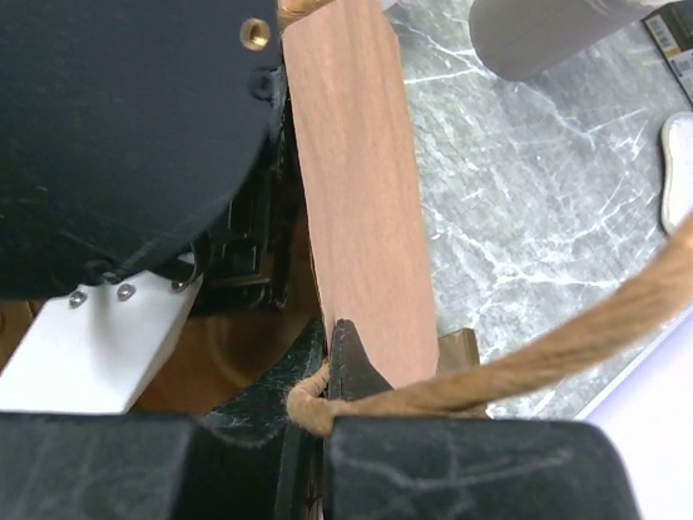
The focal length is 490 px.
Query: Of the two, the spot at column 518, row 171 and the spot at column 255, row 206, which one is farther back?
Result: the spot at column 518, row 171
Query: is the spot at column 577, row 36 more distant from the lens than the spot at column 476, row 331
Result: no
Query: What distance separates the spot at column 139, row 218 from the camera? A rough figure will do. Don't use digits.
Result: seven centimetres
Query: What's the range from the camera to the spot at column 568, row 28? A rough figure will do. Don't use digits.
Result: forty-two centimetres
